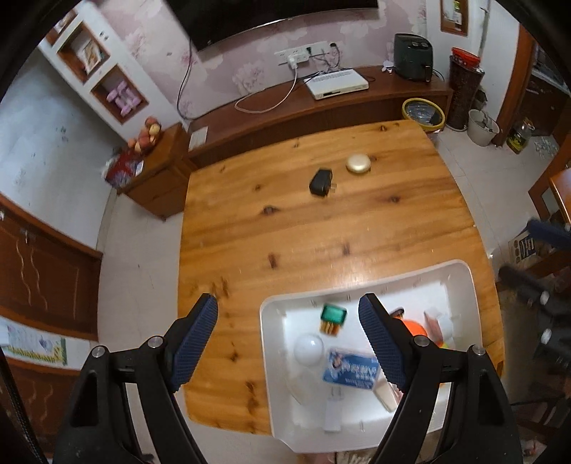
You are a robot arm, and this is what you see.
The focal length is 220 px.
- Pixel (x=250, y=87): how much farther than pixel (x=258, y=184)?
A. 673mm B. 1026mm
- A
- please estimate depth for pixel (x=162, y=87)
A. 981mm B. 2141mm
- A
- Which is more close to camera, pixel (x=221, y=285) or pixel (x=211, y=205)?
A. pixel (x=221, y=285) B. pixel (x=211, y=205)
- A
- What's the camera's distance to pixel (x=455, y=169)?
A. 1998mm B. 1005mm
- B
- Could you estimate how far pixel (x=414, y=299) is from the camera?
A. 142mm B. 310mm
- B
